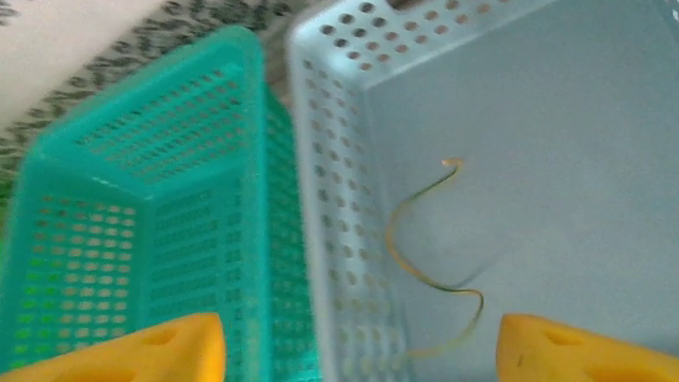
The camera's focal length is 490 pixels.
If the hand sits mid-frame, which side of it, left or right, has less room to spare because of the teal basket at (156,212)? Left.
If a printed copy of the photo were rotated by 180 degrees once, where would the light blue basket at (581,69) be, right or left? Left.
